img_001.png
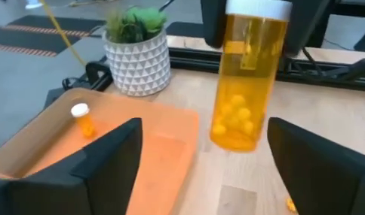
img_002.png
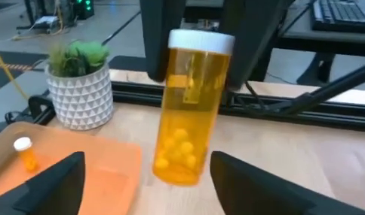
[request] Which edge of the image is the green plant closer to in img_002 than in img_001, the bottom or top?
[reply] Bottom.
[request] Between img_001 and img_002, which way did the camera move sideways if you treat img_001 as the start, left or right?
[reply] Right.
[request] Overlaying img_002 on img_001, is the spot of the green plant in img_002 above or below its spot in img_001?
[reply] Below.
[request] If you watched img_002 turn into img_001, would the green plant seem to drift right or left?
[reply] Right.
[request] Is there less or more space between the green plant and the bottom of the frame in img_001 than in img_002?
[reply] More.
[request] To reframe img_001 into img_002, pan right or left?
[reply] Right.
